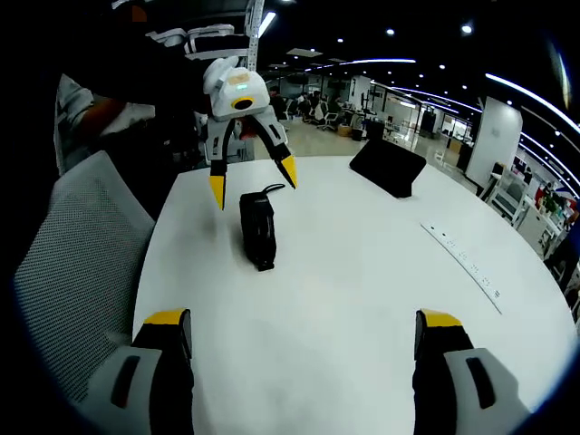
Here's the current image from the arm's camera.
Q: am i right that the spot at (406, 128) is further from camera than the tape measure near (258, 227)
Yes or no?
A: Yes.
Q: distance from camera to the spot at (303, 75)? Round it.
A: 480 cm.
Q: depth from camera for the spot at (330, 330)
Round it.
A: 20 cm.
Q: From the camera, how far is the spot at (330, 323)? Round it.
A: 21 cm.
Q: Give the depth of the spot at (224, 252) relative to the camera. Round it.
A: 29 cm.
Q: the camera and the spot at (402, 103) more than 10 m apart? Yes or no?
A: No.
